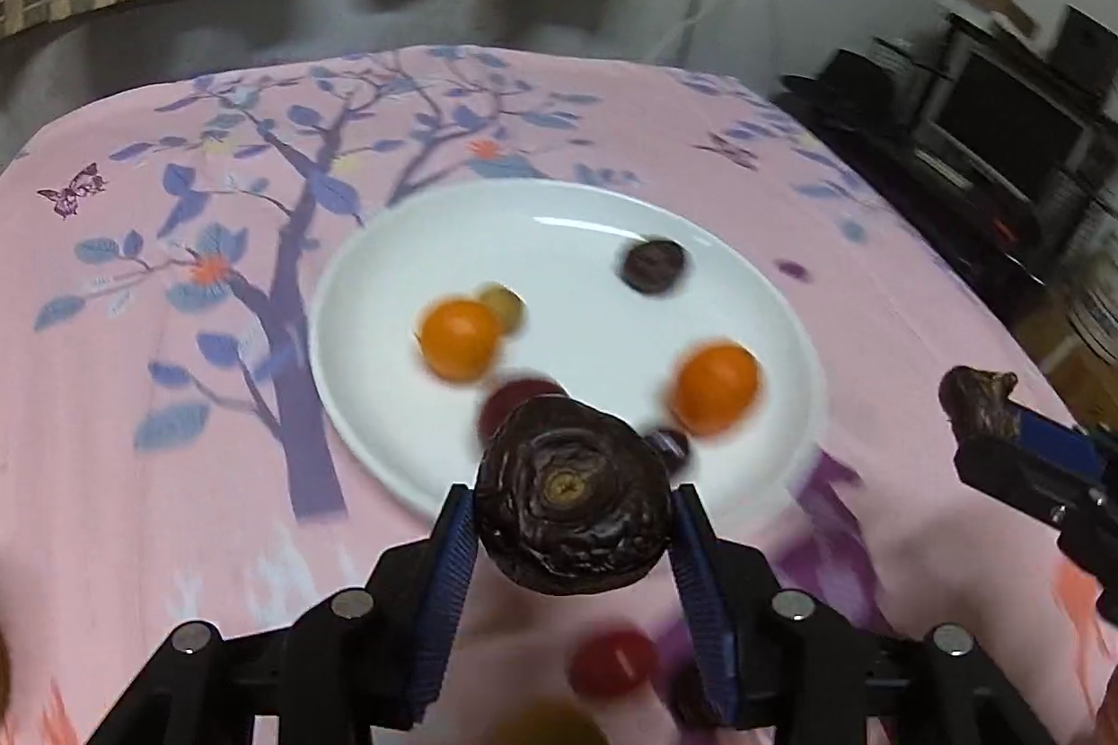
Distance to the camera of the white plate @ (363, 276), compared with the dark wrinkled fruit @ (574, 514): farther.
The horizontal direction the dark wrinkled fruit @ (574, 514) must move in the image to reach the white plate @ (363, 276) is left.
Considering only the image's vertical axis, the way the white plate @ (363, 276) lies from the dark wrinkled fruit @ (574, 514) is up.
